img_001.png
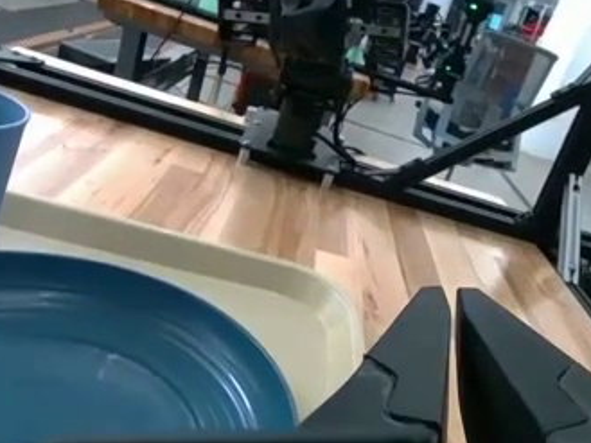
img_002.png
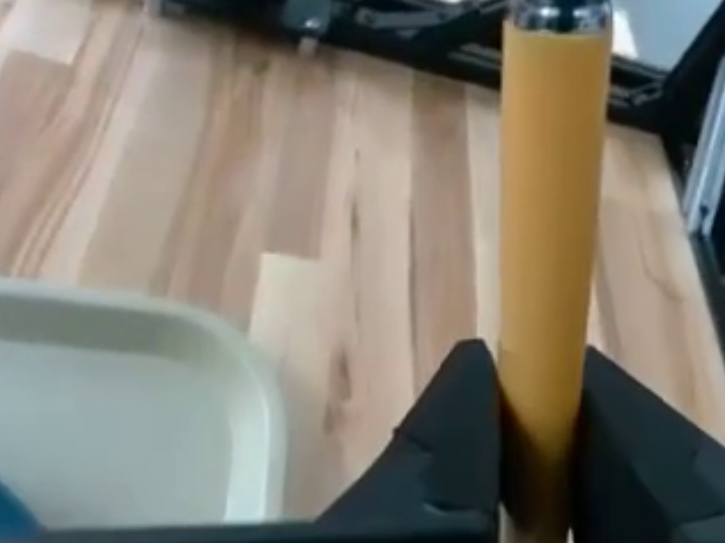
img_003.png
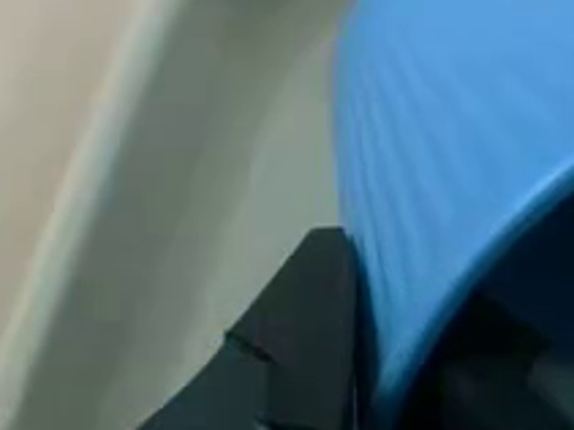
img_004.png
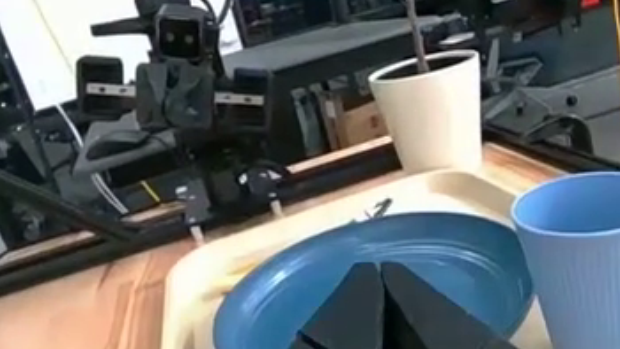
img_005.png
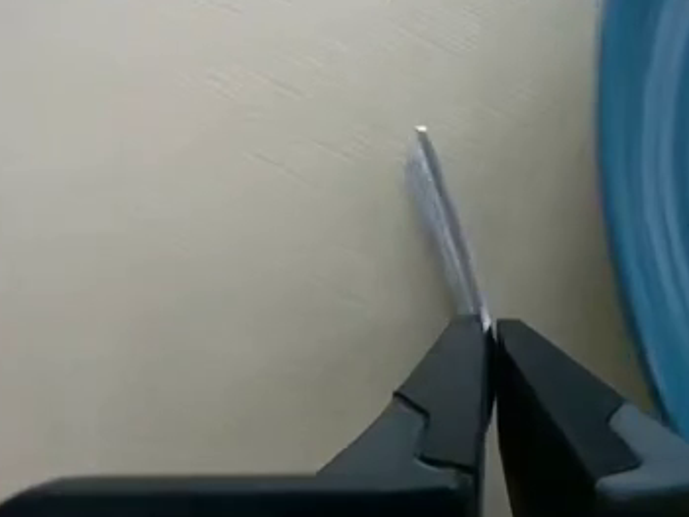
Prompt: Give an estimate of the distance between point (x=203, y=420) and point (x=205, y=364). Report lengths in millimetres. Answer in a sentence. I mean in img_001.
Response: It's about 42mm.

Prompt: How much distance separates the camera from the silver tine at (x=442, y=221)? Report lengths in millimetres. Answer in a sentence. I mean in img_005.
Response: I'd estimate 134mm.

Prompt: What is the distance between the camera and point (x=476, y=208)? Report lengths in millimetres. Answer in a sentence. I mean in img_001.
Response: That's 792mm.

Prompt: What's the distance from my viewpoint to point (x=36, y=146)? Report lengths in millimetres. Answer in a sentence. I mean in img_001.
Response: It's 617mm away.

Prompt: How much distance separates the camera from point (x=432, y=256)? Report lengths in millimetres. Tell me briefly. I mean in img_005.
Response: Around 133mm.

